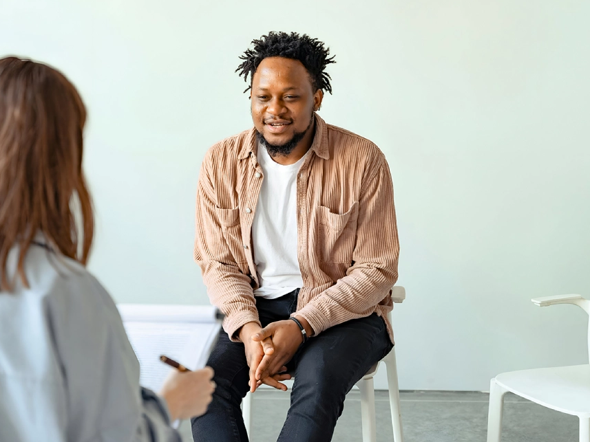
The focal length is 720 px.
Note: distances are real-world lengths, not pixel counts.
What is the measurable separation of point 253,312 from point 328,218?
0.33m

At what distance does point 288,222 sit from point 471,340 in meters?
1.22

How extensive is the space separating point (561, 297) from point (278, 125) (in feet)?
3.11

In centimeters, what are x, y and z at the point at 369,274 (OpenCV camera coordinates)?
(20, 15, 195)

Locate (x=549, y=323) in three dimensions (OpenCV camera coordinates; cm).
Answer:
(100, 40, 284)

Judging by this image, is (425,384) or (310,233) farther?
(425,384)

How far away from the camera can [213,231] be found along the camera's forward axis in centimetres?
205

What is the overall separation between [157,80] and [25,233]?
1.96 metres

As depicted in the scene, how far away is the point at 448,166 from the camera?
2768 millimetres

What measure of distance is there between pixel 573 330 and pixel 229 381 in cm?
165

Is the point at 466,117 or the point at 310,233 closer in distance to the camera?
the point at 310,233

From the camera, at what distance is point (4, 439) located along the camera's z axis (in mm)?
879

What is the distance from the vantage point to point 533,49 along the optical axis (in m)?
2.68

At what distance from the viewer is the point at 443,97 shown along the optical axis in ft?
8.96

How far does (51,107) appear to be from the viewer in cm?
94

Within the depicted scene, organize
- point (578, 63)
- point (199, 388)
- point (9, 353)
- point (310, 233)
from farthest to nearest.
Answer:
point (578, 63) → point (310, 233) → point (199, 388) → point (9, 353)

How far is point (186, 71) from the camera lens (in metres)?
2.77

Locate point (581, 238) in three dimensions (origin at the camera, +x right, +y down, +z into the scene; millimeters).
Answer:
(1100, 69, 2781)

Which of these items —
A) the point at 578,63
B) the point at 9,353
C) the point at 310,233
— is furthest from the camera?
the point at 578,63

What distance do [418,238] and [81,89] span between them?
144 cm

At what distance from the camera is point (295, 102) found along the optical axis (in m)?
1.98

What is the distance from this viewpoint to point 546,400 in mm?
1747
